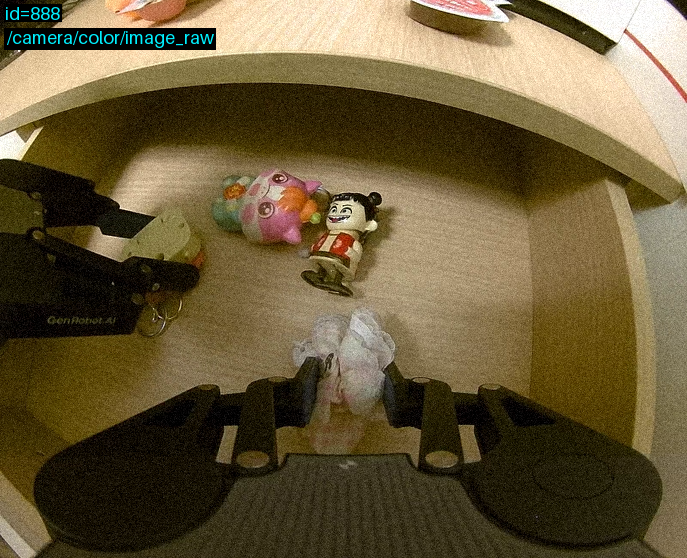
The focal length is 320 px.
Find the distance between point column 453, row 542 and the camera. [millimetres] approximately 35 mm
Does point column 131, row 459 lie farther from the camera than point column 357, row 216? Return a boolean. false
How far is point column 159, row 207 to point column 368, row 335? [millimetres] approximately 185 mm
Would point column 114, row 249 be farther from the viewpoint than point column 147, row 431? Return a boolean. true
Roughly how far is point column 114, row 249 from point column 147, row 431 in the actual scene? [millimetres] approximately 189 mm
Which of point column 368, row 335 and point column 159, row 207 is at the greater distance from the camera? point column 159, row 207
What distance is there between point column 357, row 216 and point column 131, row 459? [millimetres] approximately 154 mm
